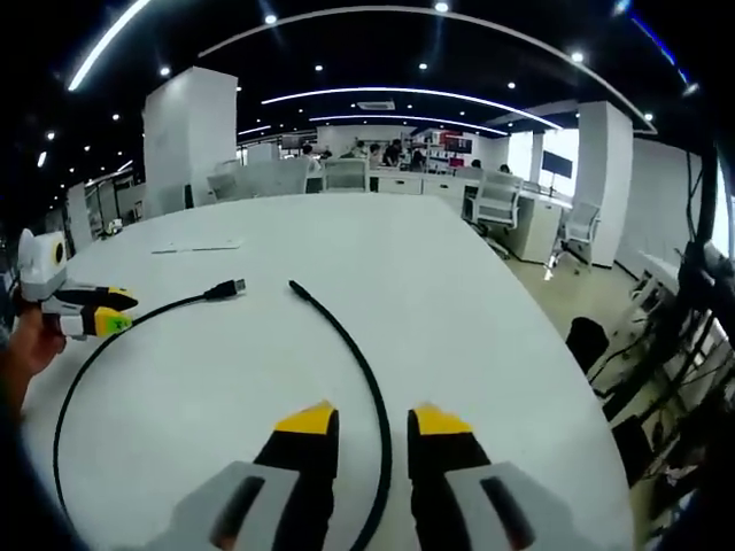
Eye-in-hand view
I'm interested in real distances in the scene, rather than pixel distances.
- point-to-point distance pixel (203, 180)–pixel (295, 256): 2.94 m.
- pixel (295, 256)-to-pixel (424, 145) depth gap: 4.61 m.
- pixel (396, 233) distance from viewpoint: 0.42 m.
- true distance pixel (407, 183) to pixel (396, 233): 1.87 m.
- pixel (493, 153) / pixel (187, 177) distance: 6.81 m.
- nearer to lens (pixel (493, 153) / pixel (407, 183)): Pixel (407, 183).
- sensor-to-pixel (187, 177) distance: 1.93 m.
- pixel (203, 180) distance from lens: 2.17 m.
